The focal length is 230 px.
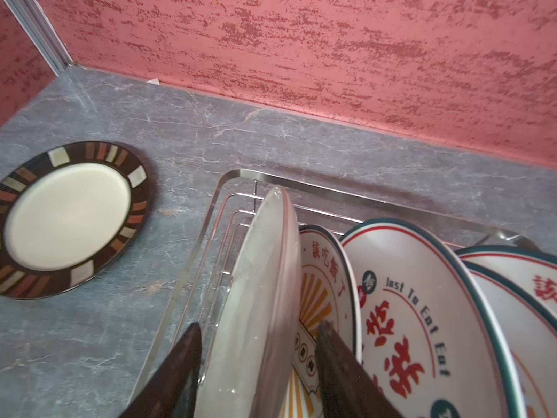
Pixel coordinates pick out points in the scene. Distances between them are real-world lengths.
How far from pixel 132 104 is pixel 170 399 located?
1.665 feet

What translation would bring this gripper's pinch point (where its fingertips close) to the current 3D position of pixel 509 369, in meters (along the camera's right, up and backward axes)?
(0.094, -0.007, -0.001)

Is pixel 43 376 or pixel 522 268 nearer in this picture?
pixel 522 268

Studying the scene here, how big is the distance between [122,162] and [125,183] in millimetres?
37

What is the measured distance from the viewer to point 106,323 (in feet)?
0.853

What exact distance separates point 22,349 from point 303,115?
50.8 cm

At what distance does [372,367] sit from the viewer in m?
0.175

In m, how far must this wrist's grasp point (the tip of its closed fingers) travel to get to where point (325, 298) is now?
0.071

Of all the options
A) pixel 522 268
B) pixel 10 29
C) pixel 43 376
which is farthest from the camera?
pixel 10 29

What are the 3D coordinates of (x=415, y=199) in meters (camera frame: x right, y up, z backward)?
(0.212, 0.014, -0.391)

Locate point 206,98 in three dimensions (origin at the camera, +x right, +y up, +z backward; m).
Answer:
(-0.146, 0.209, -0.455)

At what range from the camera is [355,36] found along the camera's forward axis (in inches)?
13.98

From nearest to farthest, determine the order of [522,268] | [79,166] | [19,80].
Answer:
[522,268], [79,166], [19,80]

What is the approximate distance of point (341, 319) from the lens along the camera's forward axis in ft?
0.437

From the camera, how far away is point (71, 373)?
23.5 centimetres

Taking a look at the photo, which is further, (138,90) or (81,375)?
(138,90)

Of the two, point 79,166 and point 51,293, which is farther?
point 79,166

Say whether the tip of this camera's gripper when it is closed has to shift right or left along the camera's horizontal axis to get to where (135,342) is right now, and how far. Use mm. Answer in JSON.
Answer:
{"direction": "left", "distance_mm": 153}

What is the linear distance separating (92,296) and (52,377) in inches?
3.08

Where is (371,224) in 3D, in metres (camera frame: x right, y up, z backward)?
(0.075, -0.011, -0.201)

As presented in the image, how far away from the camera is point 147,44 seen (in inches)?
16.82

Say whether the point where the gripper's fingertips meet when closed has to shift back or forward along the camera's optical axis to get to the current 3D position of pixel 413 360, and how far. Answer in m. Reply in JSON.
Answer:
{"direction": "forward", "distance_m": 0.055}

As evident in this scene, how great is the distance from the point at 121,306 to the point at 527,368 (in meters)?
0.354

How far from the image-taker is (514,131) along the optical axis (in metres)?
0.434

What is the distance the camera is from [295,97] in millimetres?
462

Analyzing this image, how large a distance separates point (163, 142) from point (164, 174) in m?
0.067

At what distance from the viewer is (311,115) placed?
45.8 cm
